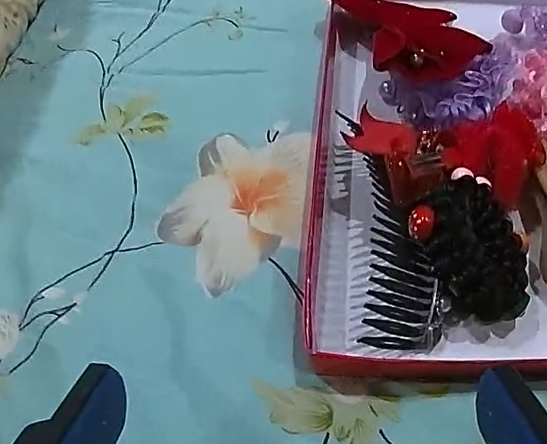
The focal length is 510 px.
1. Point 85,358 — depth, in m? Tell me briefly.
Around 0.235 m.
2. Depth-wise, which is further back, point 43,10 or point 113,341? Tell me briefly.
Point 43,10 is farther.
3. what depth is point 294,436 at
Report lengths in m. Tell me briefly.
Maybe 0.189 m.
4. Can you measure point 31,129 to point 43,10, in m? Tell me briefly.
Around 0.181 m.
5. Relative to the camera, is point 31,129 farther off than point 394,418?
Yep
6. From this vantage point, how far off is point 452,214, in m? Tell me briefly.
Looks like 0.206 m.
7. What is the Euclidean distance between point 113,341 and point 85,358, in m? Tell me briefly.
It's about 0.017 m.
